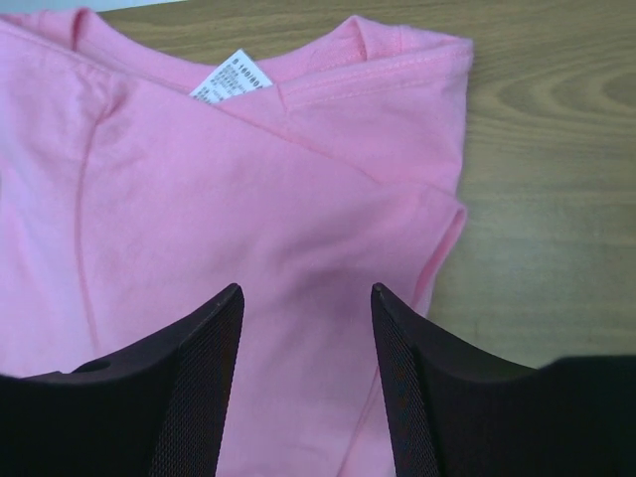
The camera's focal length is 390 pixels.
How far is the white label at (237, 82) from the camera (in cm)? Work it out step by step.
True size ~ 2.8 cm
Edges: (214, 103), (256, 65)
Apparent size = sqrt((256 - 214)**2 + (103 - 65)**2) = 57 px
Depth = focal length * true size / apparent size = 390 * 2.8 / 57 = 19.2 cm
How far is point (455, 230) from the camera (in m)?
0.173
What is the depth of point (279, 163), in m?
0.190
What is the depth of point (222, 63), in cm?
19.5
